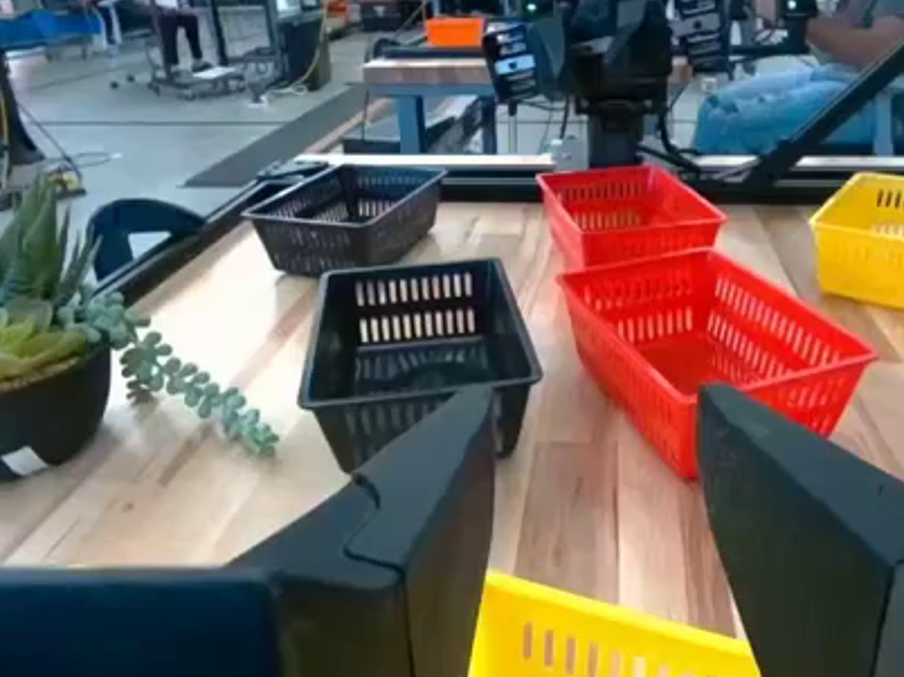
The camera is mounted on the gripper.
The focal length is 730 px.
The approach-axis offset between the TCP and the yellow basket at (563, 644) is 7.9 cm.
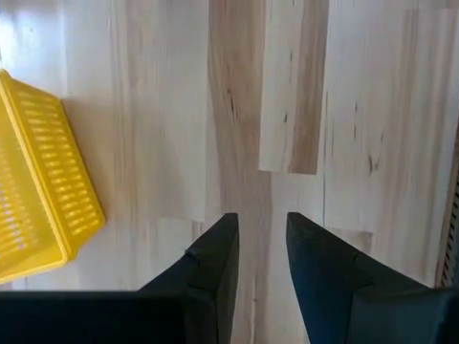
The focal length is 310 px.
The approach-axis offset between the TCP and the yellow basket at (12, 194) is 17.8 cm.
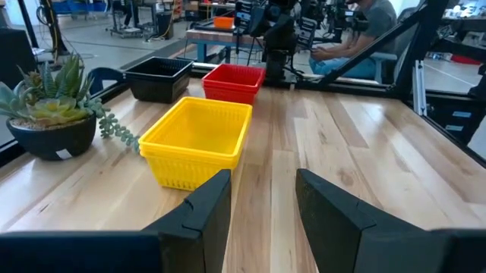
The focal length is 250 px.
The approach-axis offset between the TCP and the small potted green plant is 21.0 cm.
